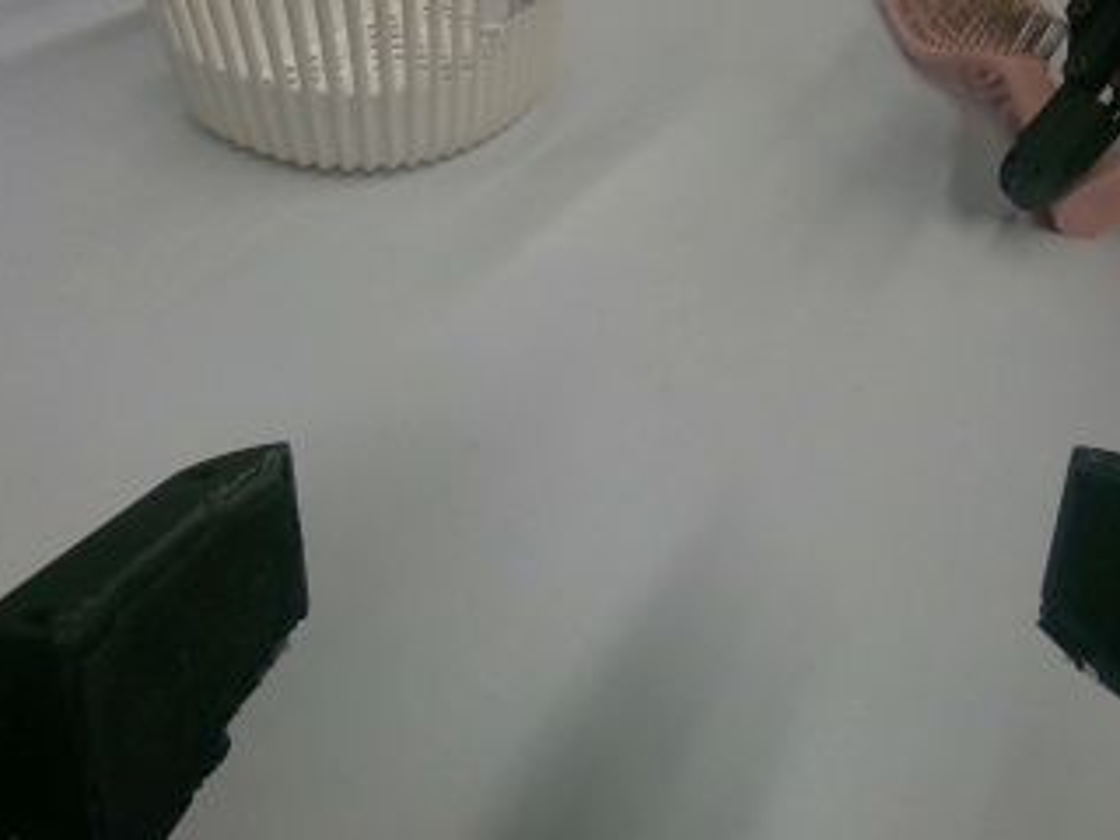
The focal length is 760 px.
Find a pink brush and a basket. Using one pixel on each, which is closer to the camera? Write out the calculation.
Pink brush: at (978, 43), depth ≈ 39.3 cm
Basket: at (362, 85), depth ≈ 23.2 cm
Compare the depths: 23.2 < 39.3
Closer to the camera: basket
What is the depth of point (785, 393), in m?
0.23
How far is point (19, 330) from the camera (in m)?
0.20
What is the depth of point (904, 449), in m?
0.22
